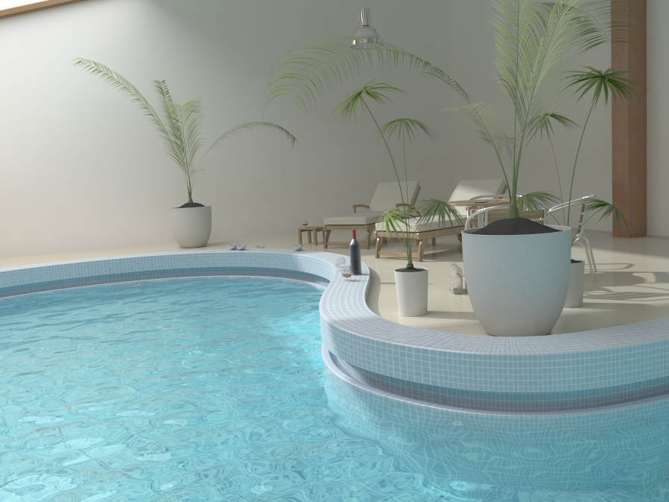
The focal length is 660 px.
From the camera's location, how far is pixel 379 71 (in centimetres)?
1249

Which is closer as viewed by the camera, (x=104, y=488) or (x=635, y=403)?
(x=104, y=488)

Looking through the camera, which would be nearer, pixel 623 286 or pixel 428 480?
pixel 428 480

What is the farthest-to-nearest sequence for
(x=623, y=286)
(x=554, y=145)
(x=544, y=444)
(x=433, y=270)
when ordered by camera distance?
(x=554, y=145), (x=433, y=270), (x=623, y=286), (x=544, y=444)

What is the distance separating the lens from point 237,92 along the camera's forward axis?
38.2 feet

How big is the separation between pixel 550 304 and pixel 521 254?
0.37 m

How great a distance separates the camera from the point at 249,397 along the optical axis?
13.1ft

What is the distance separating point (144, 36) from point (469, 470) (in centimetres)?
1008

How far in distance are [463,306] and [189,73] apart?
8037 millimetres

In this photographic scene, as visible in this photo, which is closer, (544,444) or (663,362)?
(544,444)

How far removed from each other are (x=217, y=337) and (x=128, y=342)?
76 centimetres

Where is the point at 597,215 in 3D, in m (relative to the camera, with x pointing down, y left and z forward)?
(-0.52, -3.81, 9.50)

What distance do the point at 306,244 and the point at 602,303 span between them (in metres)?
5.84

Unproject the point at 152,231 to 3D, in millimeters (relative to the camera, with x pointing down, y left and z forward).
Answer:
(-332, 3120, 11380)

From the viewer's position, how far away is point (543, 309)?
3854 mm

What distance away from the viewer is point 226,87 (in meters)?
11.6

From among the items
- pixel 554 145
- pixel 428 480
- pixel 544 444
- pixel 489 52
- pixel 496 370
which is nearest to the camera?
pixel 428 480

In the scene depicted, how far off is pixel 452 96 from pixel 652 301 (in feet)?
29.4

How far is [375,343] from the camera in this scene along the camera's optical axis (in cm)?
386

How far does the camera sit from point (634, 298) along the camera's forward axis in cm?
490

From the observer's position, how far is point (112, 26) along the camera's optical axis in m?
10.9

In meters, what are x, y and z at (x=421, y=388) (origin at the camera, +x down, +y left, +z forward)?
(0.79, -0.50, 3.78)

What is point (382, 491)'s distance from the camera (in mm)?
2716
